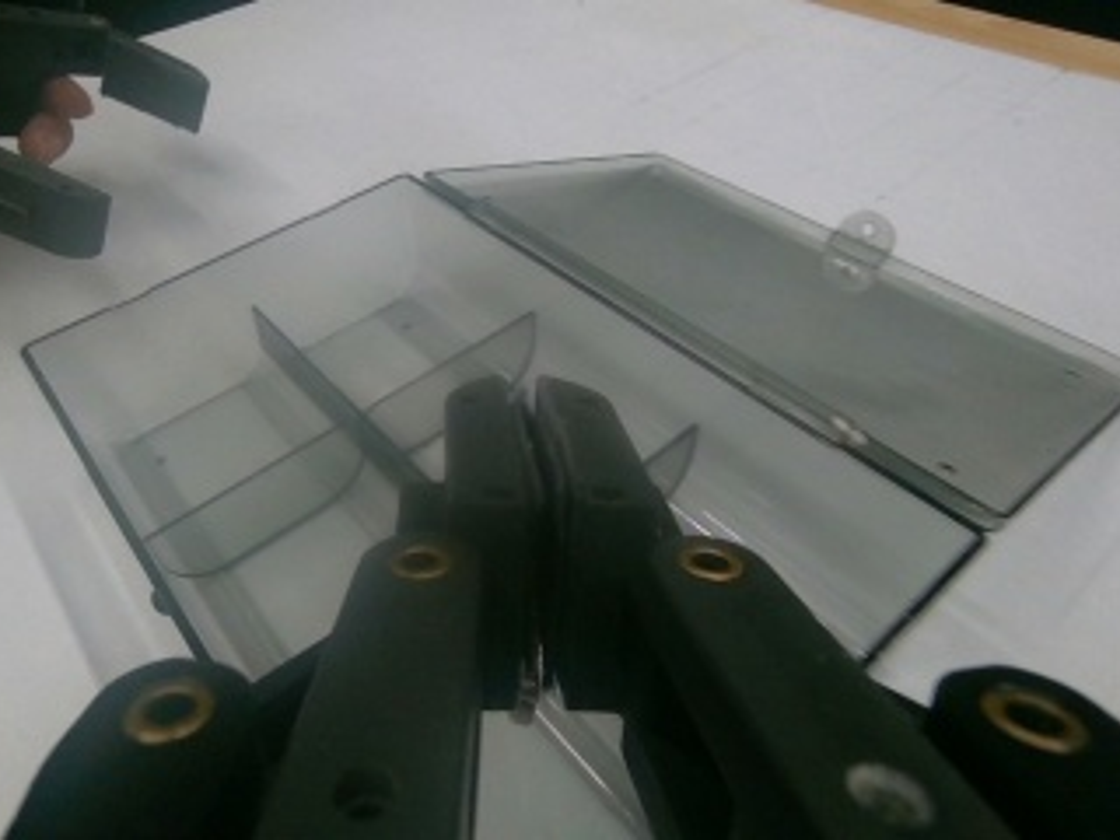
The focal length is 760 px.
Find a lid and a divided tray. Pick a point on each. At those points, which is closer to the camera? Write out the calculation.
Lid: pixel (771, 299), depth ≈ 25.3 cm
Divided tray: pixel (96, 376), depth ≈ 21.3 cm
Depths: 21.3 < 25.3
Closer to the camera: divided tray
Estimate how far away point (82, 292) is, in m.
0.278
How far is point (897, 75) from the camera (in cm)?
35.6
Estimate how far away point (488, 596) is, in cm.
7.7
